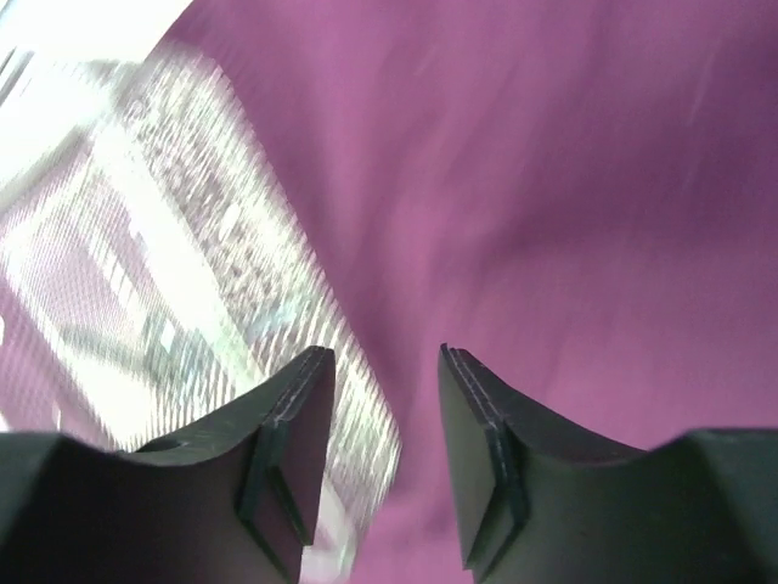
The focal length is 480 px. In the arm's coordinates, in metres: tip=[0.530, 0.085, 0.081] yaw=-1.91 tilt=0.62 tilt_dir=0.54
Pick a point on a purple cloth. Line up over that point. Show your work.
Purple cloth: at (530, 183)
Spot straight below the gripper: (457, 269)
Offset right in the image ≈ 0.025 m
Offset up in the image ≈ 0.041 m
Image right, in the arm's axes = (cos(yaw), sin(yaw)) = (cos(-1.91), sin(-1.91)) = (-0.333, -0.943)
Image up, in the arm's axes = (-sin(yaw), cos(yaw)) = (0.943, -0.333)
Move = offset right × image right + offset up × image up = 0.025 × (-0.333, -0.943) + 0.041 × (0.943, -0.333) = (0.030, -0.037) m
Target = tip + move = (0.530, 0.085) + (0.030, -0.037) = (0.560, 0.048) m
Length of the move = √(0.030² + (-0.037)²) = 0.048 m
Already lined up (within 0.02 m)? 0.048 ≥ 0.02, so no
